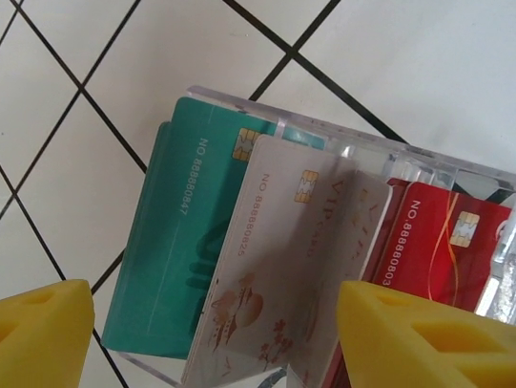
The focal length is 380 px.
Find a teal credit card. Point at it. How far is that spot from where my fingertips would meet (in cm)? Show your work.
Where the fingertips would meet: at (214, 298), depth ≈ 9.4 cm
Teal credit card: at (203, 149), depth ≈ 12.2 cm
Ahead = object depth - fingertip depth = 12.2 - 9.4 = 2.8 cm
Right of the fingertips ≈ -0.3 cm
Down from the fingertips ≈ -3.8 cm
Distance = √(ahead² + right² + down²) = √(2.8² + (-0.3)² + (-3.8)²) = 4.7 cm
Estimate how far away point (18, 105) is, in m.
0.280
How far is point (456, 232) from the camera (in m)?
0.110
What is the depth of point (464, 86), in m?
0.141
